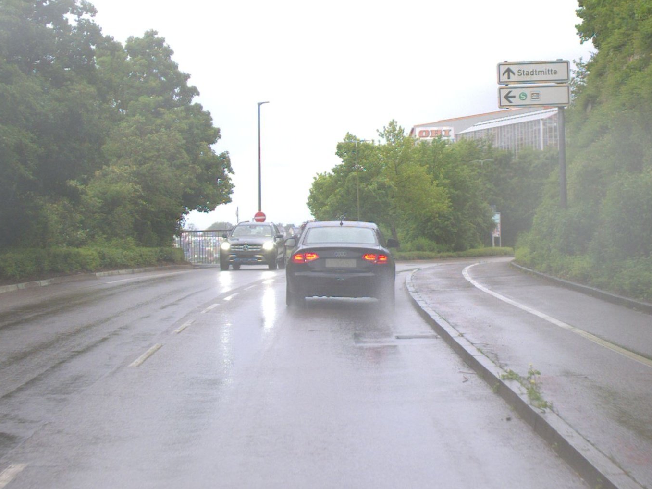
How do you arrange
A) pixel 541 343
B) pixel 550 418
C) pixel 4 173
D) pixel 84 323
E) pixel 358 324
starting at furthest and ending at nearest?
pixel 4 173
pixel 358 324
pixel 84 323
pixel 541 343
pixel 550 418

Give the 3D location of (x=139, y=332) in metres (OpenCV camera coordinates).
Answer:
(-2.30, 1.08, 20.29)

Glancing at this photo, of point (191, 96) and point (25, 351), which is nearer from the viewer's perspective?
point (25, 351)

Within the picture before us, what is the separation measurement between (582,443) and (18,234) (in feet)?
106

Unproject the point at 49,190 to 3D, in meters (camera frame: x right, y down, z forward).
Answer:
(-6.31, -1.23, 37.61)

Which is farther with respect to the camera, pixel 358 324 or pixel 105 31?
pixel 105 31

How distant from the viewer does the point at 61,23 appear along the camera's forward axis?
121 ft

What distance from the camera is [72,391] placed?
45.4ft

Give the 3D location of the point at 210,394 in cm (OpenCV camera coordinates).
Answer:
(-96, 123, 1362)

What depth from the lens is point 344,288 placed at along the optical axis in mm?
25333

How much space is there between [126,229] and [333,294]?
25.6 metres

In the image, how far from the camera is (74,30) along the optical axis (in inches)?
1519

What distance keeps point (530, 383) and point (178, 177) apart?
137ft

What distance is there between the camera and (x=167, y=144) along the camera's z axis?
54680 mm

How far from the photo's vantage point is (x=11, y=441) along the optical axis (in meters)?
10.9

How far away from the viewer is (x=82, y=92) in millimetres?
36153

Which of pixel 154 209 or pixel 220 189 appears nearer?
pixel 154 209

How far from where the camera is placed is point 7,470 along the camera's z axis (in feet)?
31.5

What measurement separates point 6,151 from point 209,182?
29.1m

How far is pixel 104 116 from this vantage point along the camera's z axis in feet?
121

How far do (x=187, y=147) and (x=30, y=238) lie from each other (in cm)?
1574

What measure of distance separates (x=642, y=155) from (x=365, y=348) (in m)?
8.11

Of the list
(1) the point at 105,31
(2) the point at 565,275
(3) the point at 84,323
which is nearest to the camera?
(3) the point at 84,323
